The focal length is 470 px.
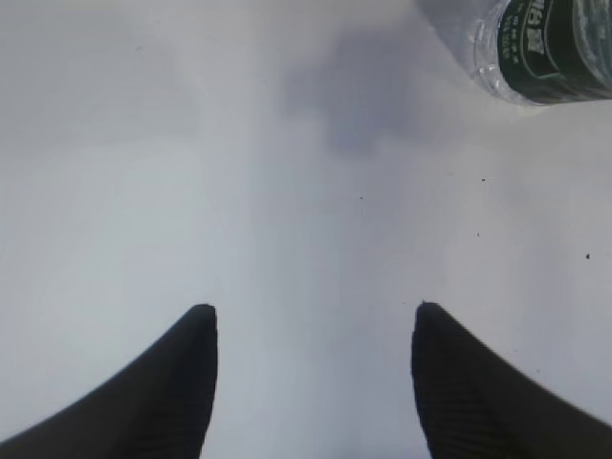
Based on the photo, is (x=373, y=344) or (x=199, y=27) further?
(x=373, y=344)

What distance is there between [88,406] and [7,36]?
0.22 meters

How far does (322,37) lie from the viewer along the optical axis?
0.24 m

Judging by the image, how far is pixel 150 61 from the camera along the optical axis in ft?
0.77

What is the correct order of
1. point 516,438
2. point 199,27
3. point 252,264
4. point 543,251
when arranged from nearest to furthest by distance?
1. point 516,438
2. point 199,27
3. point 252,264
4. point 543,251

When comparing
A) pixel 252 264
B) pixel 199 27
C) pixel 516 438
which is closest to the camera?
pixel 516 438

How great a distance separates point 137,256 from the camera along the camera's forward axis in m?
0.25

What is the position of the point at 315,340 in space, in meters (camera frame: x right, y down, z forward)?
(0.005, 0.074, 0.273)

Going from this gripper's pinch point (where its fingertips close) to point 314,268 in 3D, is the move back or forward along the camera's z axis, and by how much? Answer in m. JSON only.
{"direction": "forward", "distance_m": 0.145}

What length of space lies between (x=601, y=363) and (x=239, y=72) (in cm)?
28.7

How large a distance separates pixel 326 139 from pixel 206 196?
7.2 cm

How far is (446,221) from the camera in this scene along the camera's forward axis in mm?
272

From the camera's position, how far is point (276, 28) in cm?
24.1

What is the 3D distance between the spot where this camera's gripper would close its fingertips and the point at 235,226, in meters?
0.14

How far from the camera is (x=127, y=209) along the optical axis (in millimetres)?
246

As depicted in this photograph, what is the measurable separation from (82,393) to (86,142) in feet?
0.45

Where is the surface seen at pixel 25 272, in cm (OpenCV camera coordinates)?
(-14.5, 3.0, 24.4)

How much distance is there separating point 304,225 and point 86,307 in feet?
0.41

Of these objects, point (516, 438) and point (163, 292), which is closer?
point (516, 438)

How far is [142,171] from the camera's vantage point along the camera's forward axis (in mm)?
244

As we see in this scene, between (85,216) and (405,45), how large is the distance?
0.19m

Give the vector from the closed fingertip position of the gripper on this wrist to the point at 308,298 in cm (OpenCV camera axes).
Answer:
(-0.1, 1.7, 14.7)

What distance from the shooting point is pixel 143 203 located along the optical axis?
24.7cm

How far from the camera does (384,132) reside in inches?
10.16

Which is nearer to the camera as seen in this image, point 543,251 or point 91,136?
point 91,136

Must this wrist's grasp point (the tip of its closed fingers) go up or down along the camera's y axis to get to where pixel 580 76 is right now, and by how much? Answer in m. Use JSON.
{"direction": "up", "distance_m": 0.086}

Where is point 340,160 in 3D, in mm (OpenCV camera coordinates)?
(19, -30, 257)
